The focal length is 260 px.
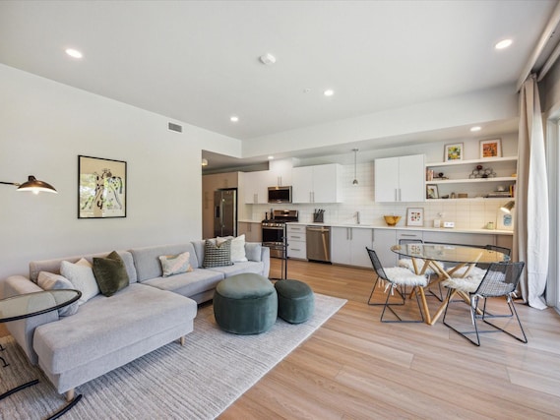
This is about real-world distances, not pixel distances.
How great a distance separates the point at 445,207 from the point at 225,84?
440 centimetres

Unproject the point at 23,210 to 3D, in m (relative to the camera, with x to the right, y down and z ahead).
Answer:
(-3.13, 0.01, 3.30)

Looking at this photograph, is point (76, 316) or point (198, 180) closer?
point (76, 316)

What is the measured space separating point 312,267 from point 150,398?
4042 mm

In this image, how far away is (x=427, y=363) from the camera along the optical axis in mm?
2096

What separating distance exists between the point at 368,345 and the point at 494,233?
10.1 feet

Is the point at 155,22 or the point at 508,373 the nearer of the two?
the point at 508,373

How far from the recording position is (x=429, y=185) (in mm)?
4809

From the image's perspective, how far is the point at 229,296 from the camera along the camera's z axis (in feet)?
8.63

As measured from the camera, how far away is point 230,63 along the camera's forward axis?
2983 millimetres

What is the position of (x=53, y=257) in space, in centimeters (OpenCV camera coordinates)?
(-296, 62, 352)

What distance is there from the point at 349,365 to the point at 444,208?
394 centimetres

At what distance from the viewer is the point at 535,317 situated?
9.31 ft

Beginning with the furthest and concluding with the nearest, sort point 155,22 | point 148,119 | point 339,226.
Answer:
1. point 339,226
2. point 148,119
3. point 155,22

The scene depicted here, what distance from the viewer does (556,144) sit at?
3039 mm

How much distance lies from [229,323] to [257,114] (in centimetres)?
343

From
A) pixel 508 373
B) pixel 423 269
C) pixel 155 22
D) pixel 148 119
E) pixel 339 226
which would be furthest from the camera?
pixel 339 226

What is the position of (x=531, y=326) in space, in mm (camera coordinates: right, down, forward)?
(2713, 1249, 2645)

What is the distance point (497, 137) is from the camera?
425 centimetres

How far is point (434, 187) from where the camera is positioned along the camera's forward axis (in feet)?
15.7

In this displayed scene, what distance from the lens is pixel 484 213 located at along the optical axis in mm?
4398

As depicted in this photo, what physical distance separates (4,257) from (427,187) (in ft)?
20.8

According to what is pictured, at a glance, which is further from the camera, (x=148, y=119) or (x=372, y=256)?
(x=148, y=119)
